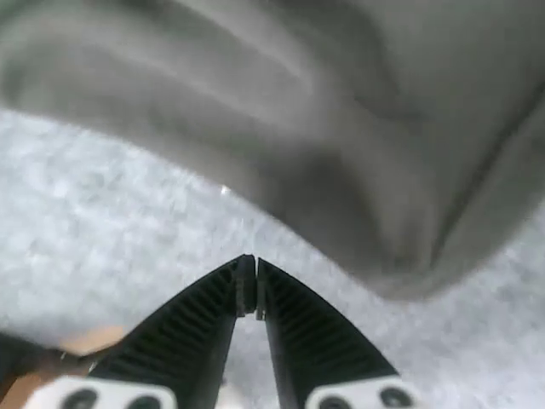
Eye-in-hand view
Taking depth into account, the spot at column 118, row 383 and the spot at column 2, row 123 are 10.4 centimetres apart.
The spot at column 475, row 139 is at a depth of 10.9 centimetres.
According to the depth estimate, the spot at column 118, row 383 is 7.6 centimetres from the camera.
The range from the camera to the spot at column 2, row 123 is 13.0 centimetres.
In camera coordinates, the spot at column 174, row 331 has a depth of 9.4 centimetres.
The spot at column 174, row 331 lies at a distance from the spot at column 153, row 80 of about 7.0 centimetres.
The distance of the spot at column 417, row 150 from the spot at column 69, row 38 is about 10.5 centimetres.
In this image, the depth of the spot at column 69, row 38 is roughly 10.8 centimetres.
